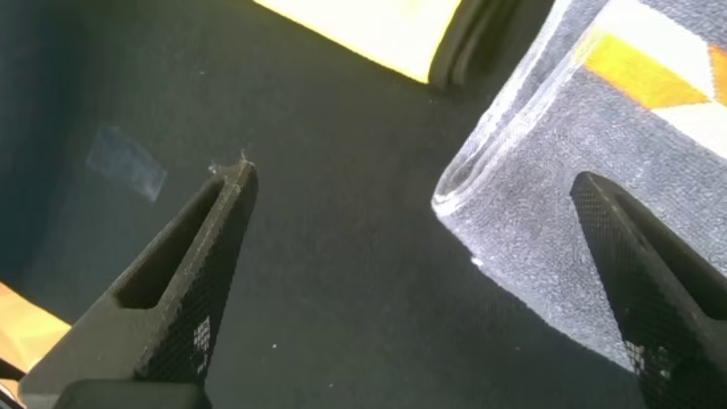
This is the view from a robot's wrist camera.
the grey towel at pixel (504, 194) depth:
18.5cm
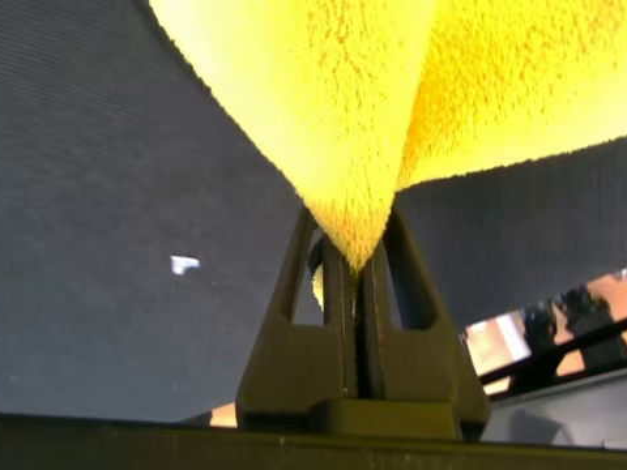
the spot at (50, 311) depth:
24.2cm
